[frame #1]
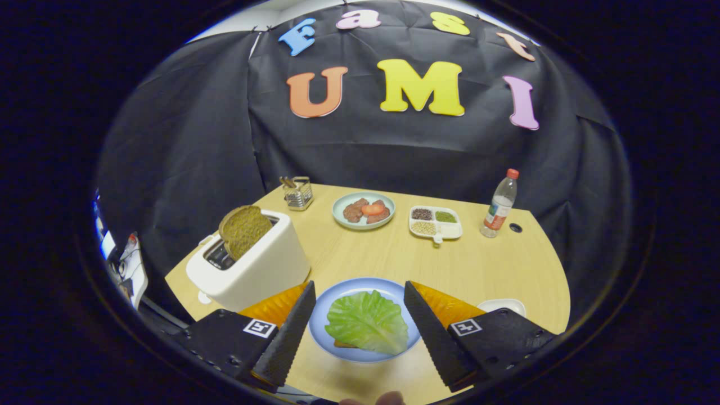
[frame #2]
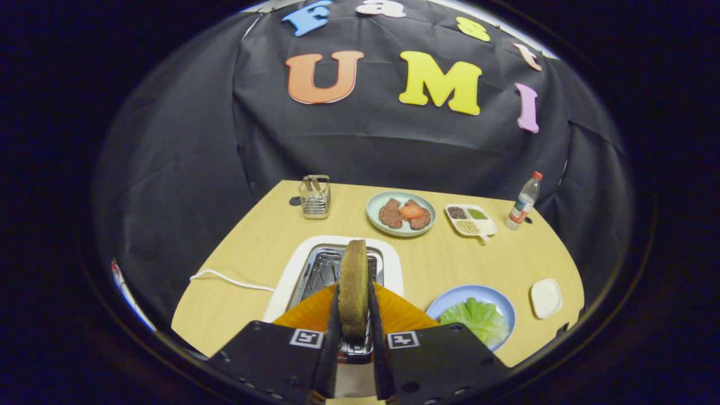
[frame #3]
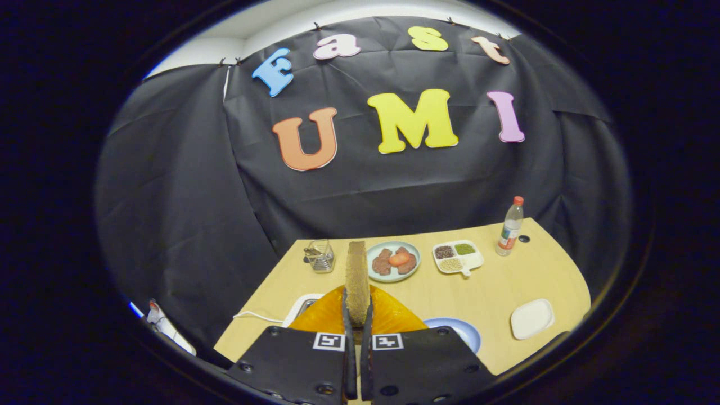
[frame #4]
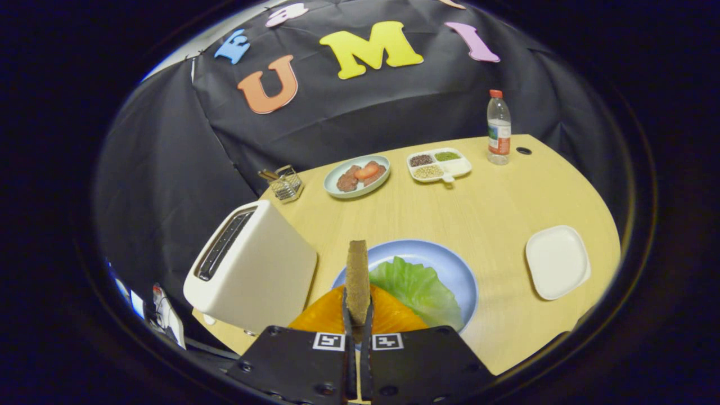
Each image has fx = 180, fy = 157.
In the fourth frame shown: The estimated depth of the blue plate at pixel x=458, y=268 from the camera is 0.203 m.
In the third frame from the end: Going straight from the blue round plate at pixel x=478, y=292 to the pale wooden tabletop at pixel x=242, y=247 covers 0.516 m.
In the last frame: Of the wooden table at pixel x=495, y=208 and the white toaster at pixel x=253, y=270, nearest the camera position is the white toaster.
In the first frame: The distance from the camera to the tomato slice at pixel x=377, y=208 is 0.543 m.
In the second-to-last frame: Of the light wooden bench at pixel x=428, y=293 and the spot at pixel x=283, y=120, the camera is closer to the light wooden bench at pixel x=428, y=293.
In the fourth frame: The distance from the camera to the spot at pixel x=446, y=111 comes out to 0.561 m.
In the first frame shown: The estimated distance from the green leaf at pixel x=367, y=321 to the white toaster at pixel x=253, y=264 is 0.195 m.
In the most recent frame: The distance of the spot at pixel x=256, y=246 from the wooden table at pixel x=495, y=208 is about 0.388 m.
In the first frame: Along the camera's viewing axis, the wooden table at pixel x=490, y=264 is 0.344 m out.
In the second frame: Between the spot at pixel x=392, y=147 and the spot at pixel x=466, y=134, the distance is 0.322 m.
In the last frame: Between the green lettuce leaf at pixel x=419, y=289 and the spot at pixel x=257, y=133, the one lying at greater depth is the spot at pixel x=257, y=133.
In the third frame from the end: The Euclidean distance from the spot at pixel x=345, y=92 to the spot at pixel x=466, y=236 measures 0.682 m.
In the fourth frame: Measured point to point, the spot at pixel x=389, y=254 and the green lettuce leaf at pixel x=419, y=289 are 0.083 m apart.
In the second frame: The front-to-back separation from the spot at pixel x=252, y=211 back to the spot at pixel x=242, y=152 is 0.152 m.
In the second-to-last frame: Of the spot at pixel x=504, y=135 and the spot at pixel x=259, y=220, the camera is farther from the spot at pixel x=259, y=220.
